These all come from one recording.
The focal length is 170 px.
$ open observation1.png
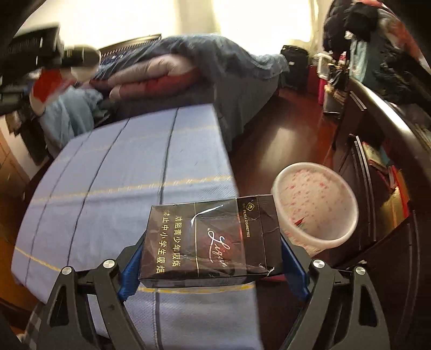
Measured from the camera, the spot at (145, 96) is 0.565 meters away.
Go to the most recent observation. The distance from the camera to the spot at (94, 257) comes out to 0.169 meters.
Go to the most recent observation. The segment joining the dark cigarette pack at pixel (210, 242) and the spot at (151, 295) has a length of 0.124 meters.
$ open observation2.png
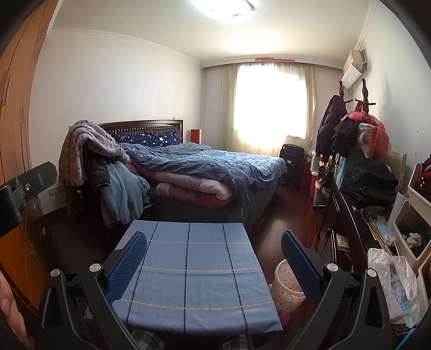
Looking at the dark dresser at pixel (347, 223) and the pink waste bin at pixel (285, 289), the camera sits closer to the pink waste bin.
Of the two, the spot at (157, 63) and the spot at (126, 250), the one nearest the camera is the spot at (126, 250).
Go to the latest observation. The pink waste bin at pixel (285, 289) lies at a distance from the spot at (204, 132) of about 3.718 meters.
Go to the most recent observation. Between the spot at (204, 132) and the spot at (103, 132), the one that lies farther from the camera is the spot at (204, 132).
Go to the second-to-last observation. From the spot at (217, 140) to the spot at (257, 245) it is 0.260 meters.
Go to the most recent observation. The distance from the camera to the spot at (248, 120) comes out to 3.174 meters.
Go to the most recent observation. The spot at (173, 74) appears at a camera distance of 2.686 meters.
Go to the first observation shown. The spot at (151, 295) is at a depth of 0.142 meters.
